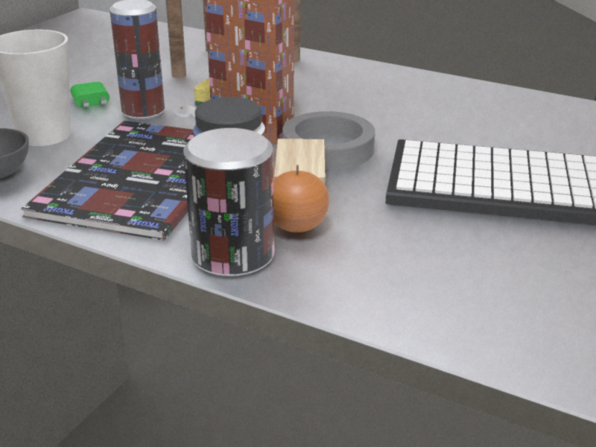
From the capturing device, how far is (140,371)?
1.865 m

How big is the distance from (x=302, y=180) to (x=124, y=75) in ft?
1.091

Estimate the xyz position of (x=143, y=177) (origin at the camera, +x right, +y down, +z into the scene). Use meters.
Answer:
(-0.159, -0.047, 0.834)

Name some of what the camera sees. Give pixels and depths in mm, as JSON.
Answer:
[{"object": "can", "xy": [138, 58], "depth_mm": 941}, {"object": "book", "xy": [121, 184], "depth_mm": 821}, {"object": "cup", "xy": [36, 83], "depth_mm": 875}, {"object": "key", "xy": [185, 111], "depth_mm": 999}]

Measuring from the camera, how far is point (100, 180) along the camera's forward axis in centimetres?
82.8

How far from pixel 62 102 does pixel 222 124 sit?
0.893 feet

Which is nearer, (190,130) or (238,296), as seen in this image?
(238,296)

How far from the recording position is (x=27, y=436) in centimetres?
157.9

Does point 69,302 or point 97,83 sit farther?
point 69,302

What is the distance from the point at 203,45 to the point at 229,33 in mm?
344

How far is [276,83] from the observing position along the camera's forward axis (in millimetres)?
889

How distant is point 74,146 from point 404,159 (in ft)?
1.222

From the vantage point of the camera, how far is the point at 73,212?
30.38 inches

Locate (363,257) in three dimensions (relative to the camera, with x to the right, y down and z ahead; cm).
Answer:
(5.9, 3.0, 72.5)

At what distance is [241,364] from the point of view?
1.887 metres

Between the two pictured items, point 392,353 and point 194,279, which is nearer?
point 392,353

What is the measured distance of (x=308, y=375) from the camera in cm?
185.6

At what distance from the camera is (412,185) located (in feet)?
2.647
